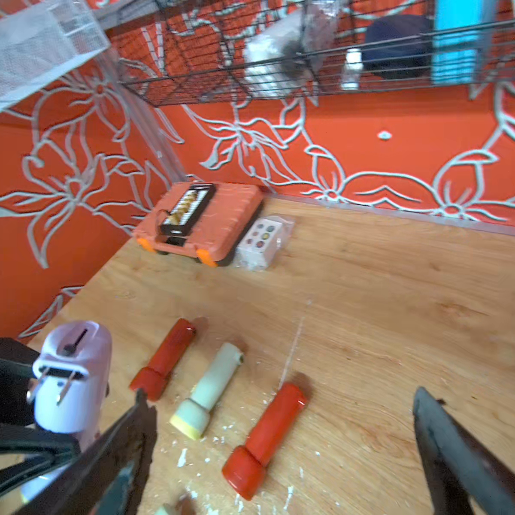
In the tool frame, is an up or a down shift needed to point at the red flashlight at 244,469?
Down.
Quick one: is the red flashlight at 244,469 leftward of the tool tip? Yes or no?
Yes.
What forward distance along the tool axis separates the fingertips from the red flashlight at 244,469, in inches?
4.9 inches.
